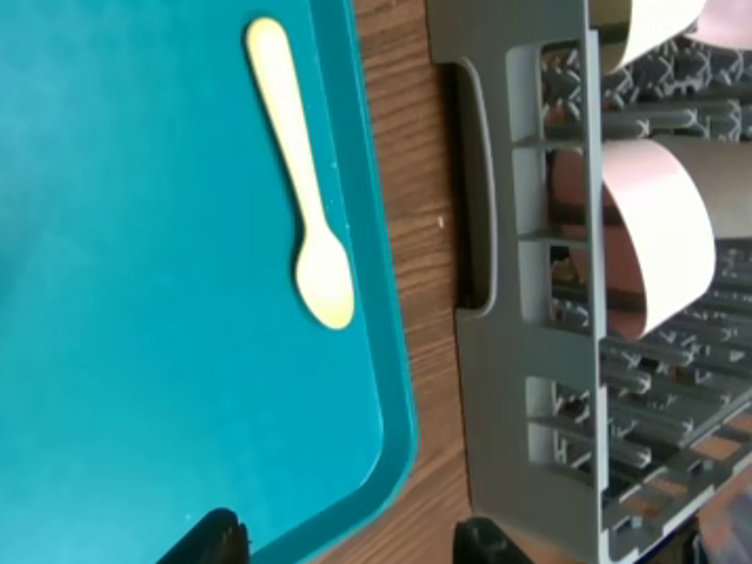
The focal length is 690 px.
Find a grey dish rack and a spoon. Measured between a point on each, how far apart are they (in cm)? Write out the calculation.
Grey dish rack: pixel (708, 407), depth ≈ 57.4 cm
Spoon: pixel (323, 278), depth ≈ 36.7 cm
Gap in the image plane ≈ 33.2 cm
Depth gap = 57.4 - 36.7 = 20.7 cm
Total distance = sqrt(gap in the image plane^2 + depth gap^2) = sqrt(33.2^2 + 20.7^2) = 39.1 cm
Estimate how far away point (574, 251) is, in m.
0.38
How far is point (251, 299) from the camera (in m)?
0.35
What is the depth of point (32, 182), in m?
0.28
